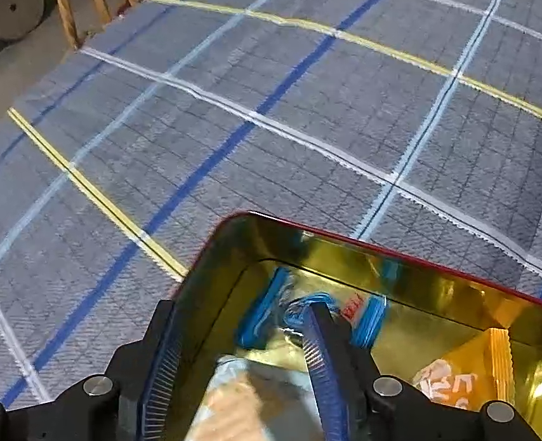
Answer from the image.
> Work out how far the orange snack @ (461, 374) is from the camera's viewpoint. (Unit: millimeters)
About 120 millimeters.
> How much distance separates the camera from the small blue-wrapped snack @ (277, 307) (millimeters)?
About 176 millimeters.
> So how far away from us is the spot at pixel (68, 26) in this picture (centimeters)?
About 105 centimeters.
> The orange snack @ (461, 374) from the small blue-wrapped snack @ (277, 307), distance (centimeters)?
About 9 centimeters.
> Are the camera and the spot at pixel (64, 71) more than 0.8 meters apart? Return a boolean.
False
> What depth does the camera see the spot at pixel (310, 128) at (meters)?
About 0.24 meters.
